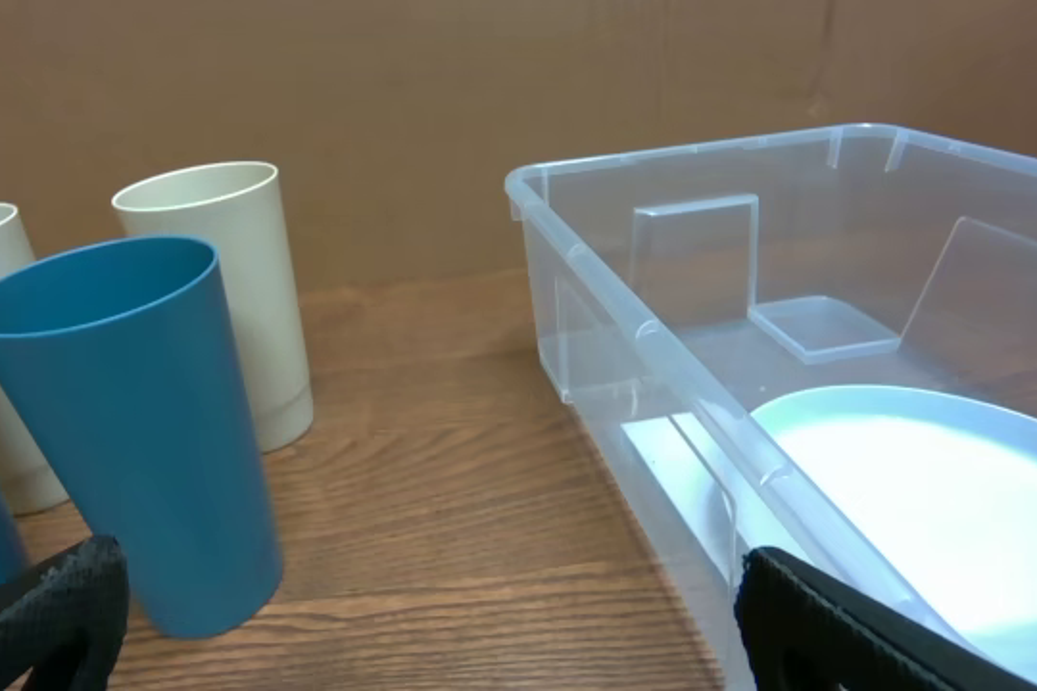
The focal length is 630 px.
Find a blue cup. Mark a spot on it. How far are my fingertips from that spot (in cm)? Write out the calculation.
Where the fingertips would meet: pixel (433, 568), depth ≈ 9.5 cm
Blue cup: pixel (96, 327), depth ≈ 19.9 cm
Ahead = object depth − fingertip depth = 19.9 − 9.5 = 10.4 cm
Right of the fingertips ≈ -10.9 cm
Down from the fingertips ≈ -4.0 cm
Total distance = √(ahead² + right² + down²) = √(10.4² + (-10.9)² + (-4.0)²) = 15.6 cm
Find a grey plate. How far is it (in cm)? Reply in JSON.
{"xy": [924, 459], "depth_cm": 30.8}
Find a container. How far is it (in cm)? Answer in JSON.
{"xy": [792, 285], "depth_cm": 47.2}
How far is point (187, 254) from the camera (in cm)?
26.3
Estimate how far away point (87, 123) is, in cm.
52.9
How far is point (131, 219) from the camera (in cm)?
31.9
